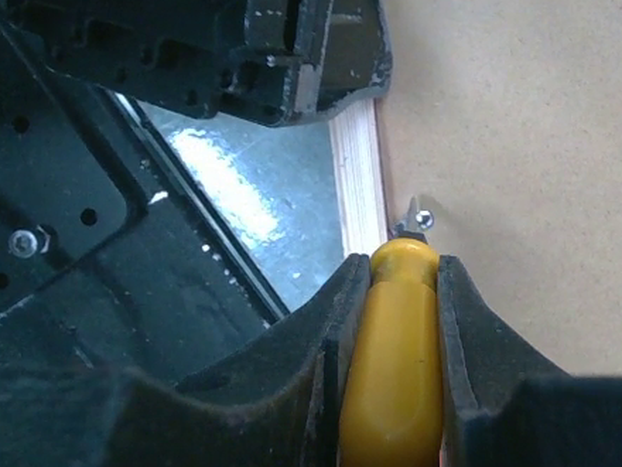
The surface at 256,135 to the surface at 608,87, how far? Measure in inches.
5.1 inches

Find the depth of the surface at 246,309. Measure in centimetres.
24.2 centimetres

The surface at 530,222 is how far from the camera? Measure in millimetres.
209 millimetres

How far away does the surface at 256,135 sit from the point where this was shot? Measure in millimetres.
233 millimetres

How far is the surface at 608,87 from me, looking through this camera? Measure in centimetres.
19.7 centimetres

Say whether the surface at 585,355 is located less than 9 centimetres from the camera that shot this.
no

